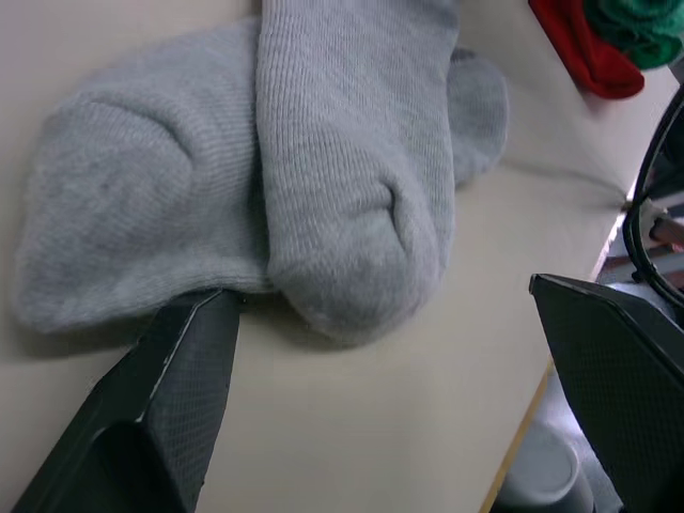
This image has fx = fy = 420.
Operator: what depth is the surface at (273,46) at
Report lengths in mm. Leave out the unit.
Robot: 102
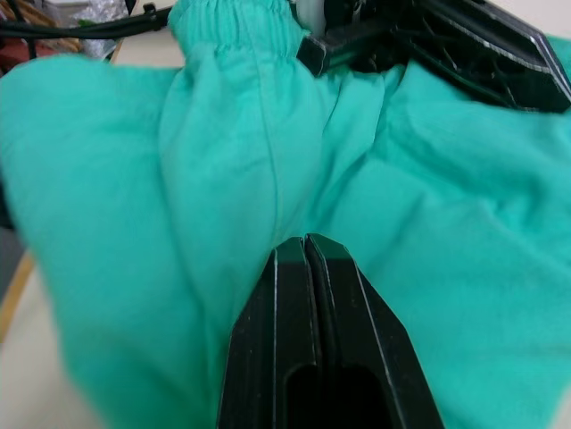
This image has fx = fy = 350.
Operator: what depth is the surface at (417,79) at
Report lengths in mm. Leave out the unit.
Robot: 133
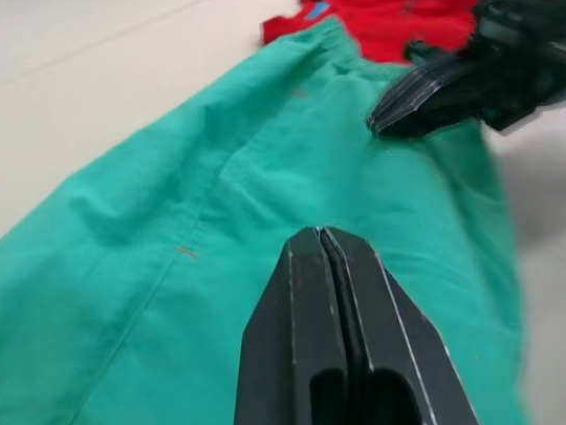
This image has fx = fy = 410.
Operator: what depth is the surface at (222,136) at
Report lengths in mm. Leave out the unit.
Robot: 212
